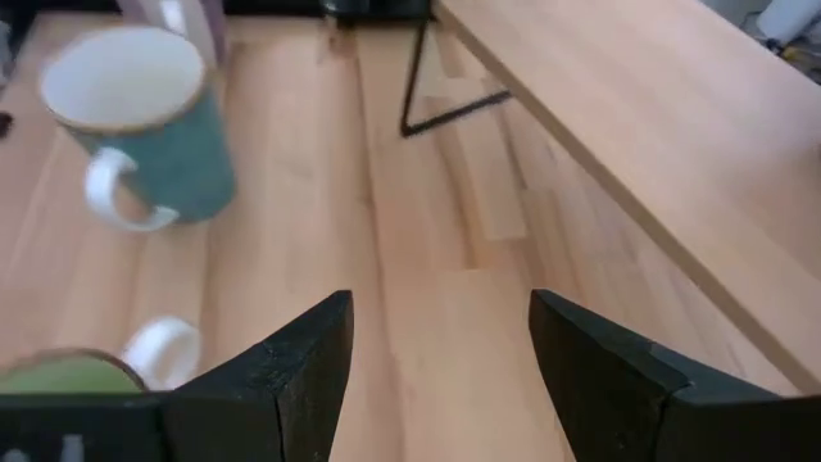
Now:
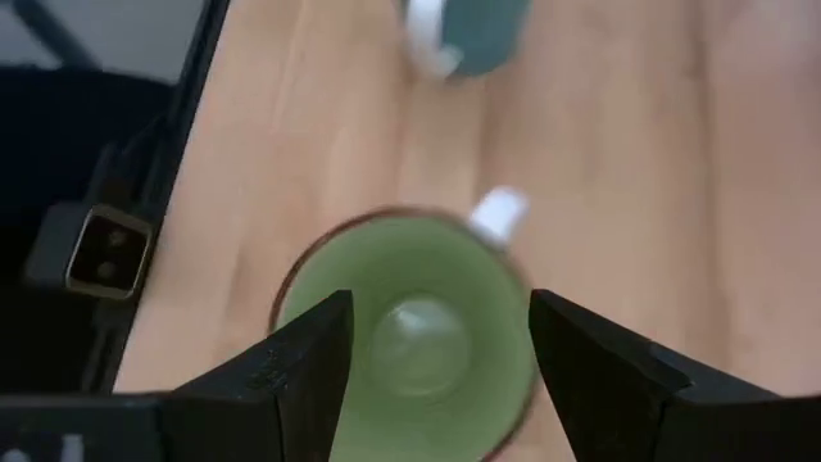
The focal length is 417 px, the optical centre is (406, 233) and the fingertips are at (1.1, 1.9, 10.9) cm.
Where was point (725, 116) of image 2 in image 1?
[387, 227]
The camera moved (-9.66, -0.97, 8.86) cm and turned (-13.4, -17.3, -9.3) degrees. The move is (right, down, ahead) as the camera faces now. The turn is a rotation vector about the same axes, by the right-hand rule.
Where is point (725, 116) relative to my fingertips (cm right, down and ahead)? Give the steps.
Match in image 1: (387, 227)
Lens distortion: small
Without the rotation = (387, 227) rotated by (13.4, 17.3, 9.3) degrees = (527, 133)
Shift in x = 527 - 725 = -198 px
Pixels from centre = 527 - 406 = 121 px
Depth = (focal length · move right - pixels from centre · move ahead) / shift = (417 · (-9.66) - 121 · 8.86) / (-198) = (-4028.22 - 1072.06) / (-198) = -5100.28 / (-198) = 25.8 cm
Right of the camera ≈ 20.0 cm
Down from the camera ≈ -7.4 cm
Offset = (right, down, depth) - fingertips = (20.0, -7.4, 25.8) - (1.1, 1.9, 10.9) = (18.9, -9.3, 14.9) cm
Would closing now pinch that exact spot? no
